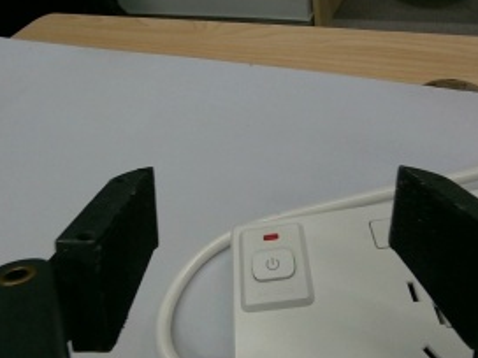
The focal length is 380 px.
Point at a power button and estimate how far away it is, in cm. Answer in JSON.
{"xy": [271, 260], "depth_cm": 16.2}
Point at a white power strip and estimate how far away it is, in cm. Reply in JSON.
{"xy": [340, 318], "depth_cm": 14.2}
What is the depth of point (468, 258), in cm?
7.5
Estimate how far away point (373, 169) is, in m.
0.22
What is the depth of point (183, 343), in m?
0.17
